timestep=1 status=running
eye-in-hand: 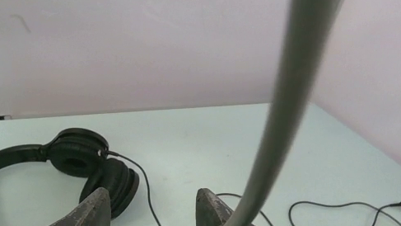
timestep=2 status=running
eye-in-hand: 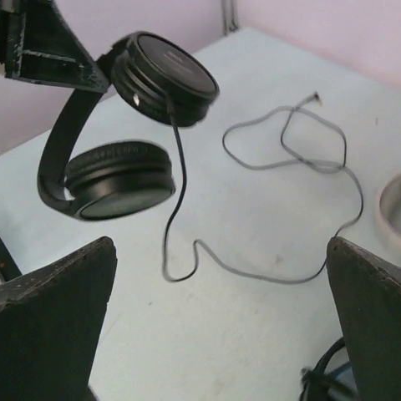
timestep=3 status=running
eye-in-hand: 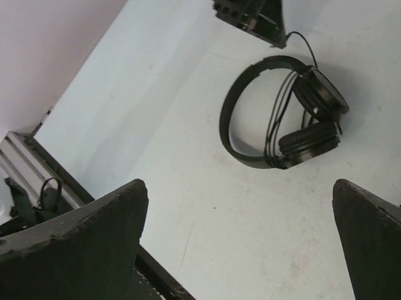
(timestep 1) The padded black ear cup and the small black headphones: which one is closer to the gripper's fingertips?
padded black ear cup
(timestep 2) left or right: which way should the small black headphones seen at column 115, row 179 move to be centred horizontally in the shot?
right
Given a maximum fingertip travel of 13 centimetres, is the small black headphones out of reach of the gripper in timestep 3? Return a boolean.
True
